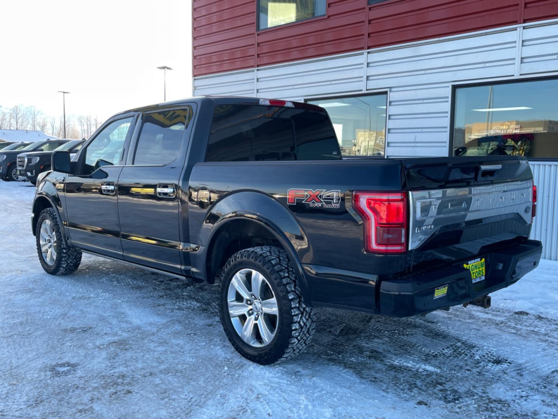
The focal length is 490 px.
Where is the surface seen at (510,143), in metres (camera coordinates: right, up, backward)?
(3.27, 0.93, -6.94)

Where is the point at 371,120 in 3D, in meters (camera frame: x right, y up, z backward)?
(1.62, 1.56, -8.55)

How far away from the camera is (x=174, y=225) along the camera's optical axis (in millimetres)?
4059

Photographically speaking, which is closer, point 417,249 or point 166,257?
point 417,249

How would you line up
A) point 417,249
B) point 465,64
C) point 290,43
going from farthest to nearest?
point 290,43, point 465,64, point 417,249

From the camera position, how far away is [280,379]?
10.6ft

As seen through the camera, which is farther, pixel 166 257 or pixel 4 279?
pixel 4 279

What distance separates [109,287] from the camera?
5.33 metres

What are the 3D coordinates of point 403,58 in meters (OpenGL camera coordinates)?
(2.01, 2.44, -7.92)

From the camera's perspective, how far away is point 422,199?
9.07ft

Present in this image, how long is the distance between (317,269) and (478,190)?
3.77 ft

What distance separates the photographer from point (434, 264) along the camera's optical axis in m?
3.00

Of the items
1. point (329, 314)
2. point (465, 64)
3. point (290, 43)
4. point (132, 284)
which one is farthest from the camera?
point (290, 43)

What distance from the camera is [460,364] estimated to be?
11.4 feet

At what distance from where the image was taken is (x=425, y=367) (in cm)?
341

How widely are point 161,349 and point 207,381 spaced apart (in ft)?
2.15

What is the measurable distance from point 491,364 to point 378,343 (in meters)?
0.82

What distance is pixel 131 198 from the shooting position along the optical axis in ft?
14.6

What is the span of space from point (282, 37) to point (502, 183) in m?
7.37

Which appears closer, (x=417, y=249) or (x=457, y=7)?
(x=417, y=249)

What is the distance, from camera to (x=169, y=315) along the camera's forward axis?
4430 millimetres

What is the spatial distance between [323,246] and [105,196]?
271cm

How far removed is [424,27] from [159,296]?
225 inches
